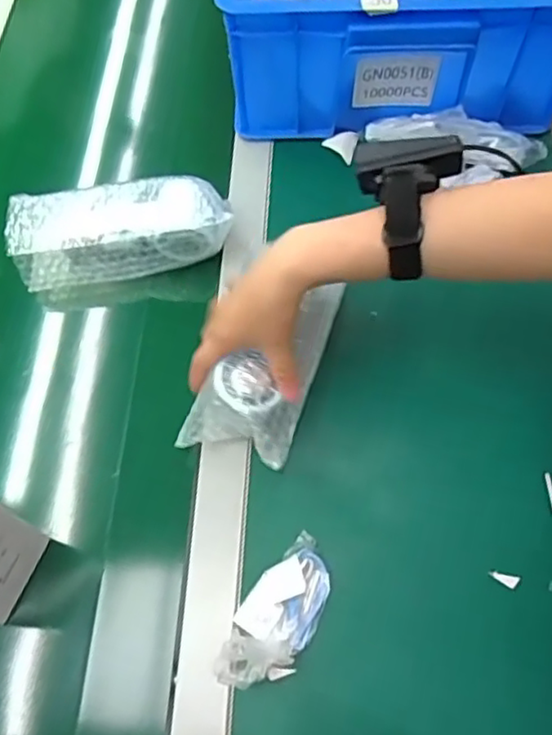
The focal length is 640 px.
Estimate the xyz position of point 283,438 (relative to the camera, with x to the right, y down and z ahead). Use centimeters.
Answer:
(0.6, 5.4, 49.7)

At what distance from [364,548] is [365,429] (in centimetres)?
9.8

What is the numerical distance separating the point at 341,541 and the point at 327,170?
380mm

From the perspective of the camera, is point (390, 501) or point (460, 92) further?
point (460, 92)

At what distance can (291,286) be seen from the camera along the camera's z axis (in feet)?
1.46

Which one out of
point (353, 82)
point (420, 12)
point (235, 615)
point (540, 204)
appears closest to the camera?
point (540, 204)

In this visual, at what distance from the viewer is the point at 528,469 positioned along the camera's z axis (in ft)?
1.77

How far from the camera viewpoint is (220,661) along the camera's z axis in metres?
0.44

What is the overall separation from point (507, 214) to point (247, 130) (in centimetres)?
37.3

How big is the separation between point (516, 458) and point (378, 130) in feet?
1.15

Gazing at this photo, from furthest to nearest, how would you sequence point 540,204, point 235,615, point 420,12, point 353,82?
point 353,82, point 420,12, point 235,615, point 540,204

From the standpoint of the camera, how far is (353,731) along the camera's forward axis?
48.3 centimetres

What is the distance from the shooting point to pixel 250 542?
0.52 m

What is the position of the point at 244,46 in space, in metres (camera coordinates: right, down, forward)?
(-0.029, -0.298, 0.584)

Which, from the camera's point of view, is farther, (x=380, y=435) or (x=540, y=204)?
(x=380, y=435)

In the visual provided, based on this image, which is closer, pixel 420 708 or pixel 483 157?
pixel 420 708

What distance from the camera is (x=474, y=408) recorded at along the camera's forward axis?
0.56 m

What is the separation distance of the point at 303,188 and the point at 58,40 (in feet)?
3.29

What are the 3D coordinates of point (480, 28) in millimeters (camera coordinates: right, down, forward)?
(178, -296, 551)

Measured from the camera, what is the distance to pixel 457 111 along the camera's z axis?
62.9 cm

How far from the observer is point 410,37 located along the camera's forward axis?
0.55 metres

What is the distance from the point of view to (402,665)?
0.51 metres

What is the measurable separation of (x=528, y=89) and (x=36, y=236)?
498 mm
